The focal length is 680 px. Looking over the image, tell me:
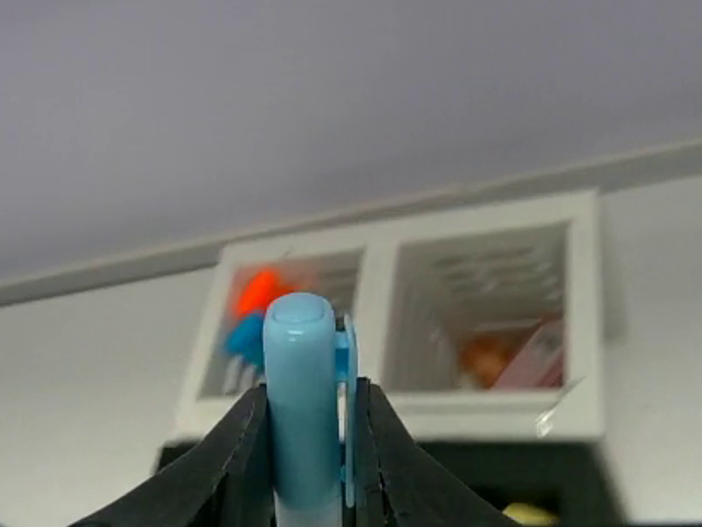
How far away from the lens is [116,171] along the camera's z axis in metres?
0.527

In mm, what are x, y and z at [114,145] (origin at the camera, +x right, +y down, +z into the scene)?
(-174, -86, 503)

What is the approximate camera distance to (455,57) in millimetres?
407

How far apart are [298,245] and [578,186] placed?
0.214 metres

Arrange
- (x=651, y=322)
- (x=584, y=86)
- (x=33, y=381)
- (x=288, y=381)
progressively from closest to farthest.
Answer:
(x=288, y=381), (x=651, y=322), (x=584, y=86), (x=33, y=381)

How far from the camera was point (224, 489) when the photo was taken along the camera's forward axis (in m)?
0.092

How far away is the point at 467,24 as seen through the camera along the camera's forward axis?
0.388m

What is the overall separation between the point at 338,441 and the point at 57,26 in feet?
1.246

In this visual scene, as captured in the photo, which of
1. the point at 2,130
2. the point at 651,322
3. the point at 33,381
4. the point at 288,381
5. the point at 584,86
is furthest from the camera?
the point at 33,381

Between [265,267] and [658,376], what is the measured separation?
0.694 ft

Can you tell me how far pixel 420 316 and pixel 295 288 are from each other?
0.218 ft

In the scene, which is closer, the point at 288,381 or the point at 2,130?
the point at 288,381

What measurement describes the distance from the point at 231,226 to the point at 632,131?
0.309 meters

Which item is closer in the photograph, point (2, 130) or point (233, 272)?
point (233, 272)

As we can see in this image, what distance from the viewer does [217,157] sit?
501mm

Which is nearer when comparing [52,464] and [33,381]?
[52,464]

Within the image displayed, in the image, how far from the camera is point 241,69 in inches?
17.00

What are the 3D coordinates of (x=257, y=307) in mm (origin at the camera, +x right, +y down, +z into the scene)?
(-46, 21, 329)

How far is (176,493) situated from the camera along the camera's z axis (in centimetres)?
8.6

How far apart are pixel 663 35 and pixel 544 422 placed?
25.1 cm

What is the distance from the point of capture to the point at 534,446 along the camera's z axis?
0.230 metres

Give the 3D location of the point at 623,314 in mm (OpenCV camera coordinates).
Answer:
(151, 28, 377)

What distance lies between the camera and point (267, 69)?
429 millimetres
